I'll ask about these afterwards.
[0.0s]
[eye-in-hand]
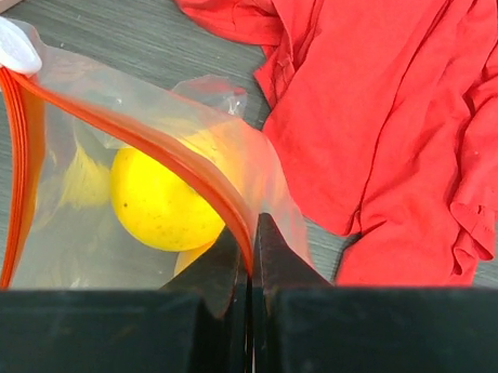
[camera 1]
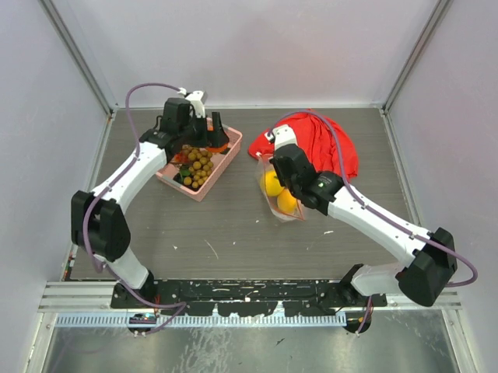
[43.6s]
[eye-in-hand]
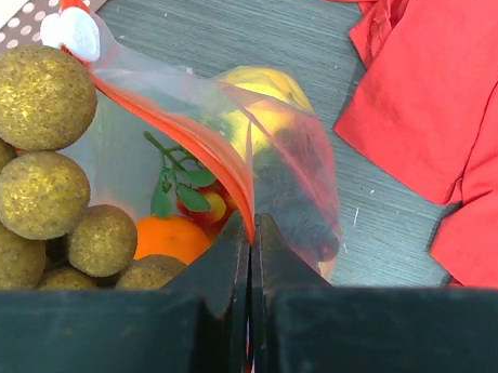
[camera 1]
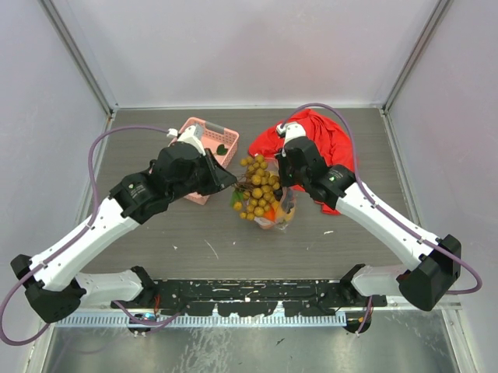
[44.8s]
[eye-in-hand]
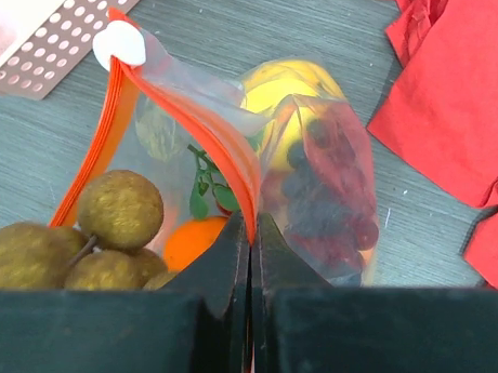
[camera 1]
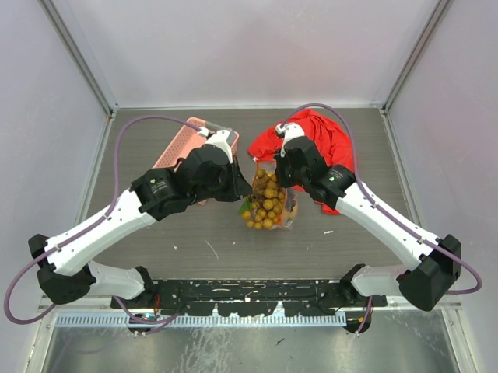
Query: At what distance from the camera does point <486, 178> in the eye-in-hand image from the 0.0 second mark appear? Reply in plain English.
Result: The distance between the lens and point <486, 178> in the eye-in-hand image from the 0.0 second mark is 36.3 cm.
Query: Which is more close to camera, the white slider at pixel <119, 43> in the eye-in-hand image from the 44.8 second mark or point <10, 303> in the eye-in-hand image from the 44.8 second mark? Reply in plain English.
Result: Of the white slider at pixel <119, 43> in the eye-in-hand image from the 44.8 second mark and point <10, 303> in the eye-in-hand image from the 44.8 second mark, the shallower in depth is point <10, 303> in the eye-in-hand image from the 44.8 second mark.
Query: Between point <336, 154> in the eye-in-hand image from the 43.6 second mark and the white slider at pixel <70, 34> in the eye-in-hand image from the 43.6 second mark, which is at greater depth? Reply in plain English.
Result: Out of point <336, 154> in the eye-in-hand image from the 43.6 second mark and the white slider at pixel <70, 34> in the eye-in-hand image from the 43.6 second mark, the one further from the camera is point <336, 154> in the eye-in-hand image from the 43.6 second mark.
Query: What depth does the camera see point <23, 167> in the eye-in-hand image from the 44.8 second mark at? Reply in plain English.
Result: Point <23, 167> in the eye-in-hand image from the 44.8 second mark has a depth from the camera of 38.5 cm.
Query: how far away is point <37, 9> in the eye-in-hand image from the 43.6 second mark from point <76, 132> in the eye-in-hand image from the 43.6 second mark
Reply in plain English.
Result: The segment joining point <76, 132> in the eye-in-hand image from the 43.6 second mark and point <37, 9> in the eye-in-hand image from the 43.6 second mark has a length of 24.9 cm.
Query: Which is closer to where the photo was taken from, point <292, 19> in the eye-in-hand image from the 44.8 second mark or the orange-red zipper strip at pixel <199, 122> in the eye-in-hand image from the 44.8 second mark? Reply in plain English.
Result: Looking at point <292, 19> in the eye-in-hand image from the 44.8 second mark and the orange-red zipper strip at pixel <199, 122> in the eye-in-hand image from the 44.8 second mark, what sits nearer the lens is the orange-red zipper strip at pixel <199, 122> in the eye-in-hand image from the 44.8 second mark.
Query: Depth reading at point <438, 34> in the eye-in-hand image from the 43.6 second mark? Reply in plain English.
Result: The camera depth at point <438, 34> in the eye-in-hand image from the 43.6 second mark is 31.3 cm.
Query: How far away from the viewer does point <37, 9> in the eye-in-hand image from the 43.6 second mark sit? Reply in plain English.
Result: The distance between the lens and point <37, 9> in the eye-in-hand image from the 43.6 second mark is 30.2 cm.
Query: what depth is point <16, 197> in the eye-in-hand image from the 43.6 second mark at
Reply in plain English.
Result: Point <16, 197> in the eye-in-hand image from the 43.6 second mark sits 9.6 cm from the camera.
